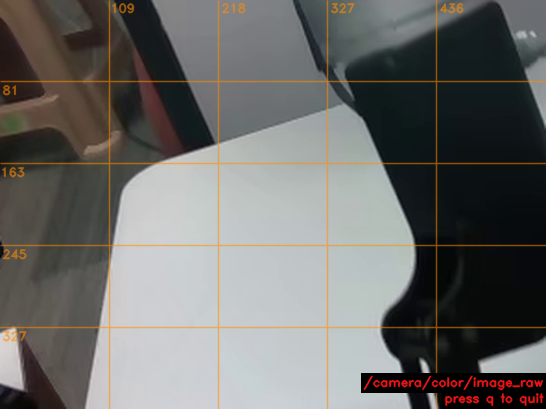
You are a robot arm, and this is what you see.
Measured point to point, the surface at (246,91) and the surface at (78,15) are 2.160 metres apart.
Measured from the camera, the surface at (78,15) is 2.965 metres away.
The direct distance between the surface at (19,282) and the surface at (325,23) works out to 2.078 metres.
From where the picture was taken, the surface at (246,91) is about 0.892 metres away.
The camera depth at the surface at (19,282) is 2.302 metres.
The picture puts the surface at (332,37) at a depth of 0.300 metres.
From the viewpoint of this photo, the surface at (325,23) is 0.300 metres away.
